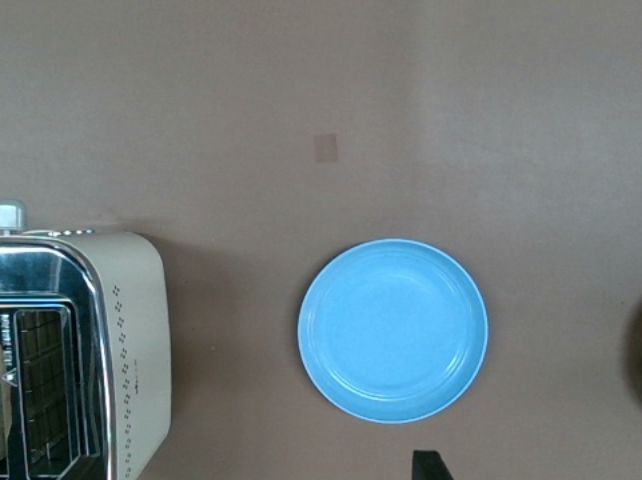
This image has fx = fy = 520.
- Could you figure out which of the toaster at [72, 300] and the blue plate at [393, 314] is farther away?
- the blue plate
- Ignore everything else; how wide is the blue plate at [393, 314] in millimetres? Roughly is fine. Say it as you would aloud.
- one hundred ninety-eight millimetres
